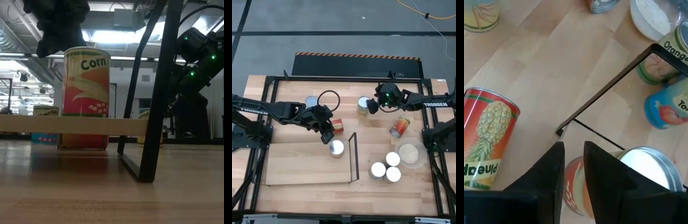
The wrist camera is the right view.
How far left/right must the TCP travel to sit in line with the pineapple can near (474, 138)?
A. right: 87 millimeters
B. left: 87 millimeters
B.
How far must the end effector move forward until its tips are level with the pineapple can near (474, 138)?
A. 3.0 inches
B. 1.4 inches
A.
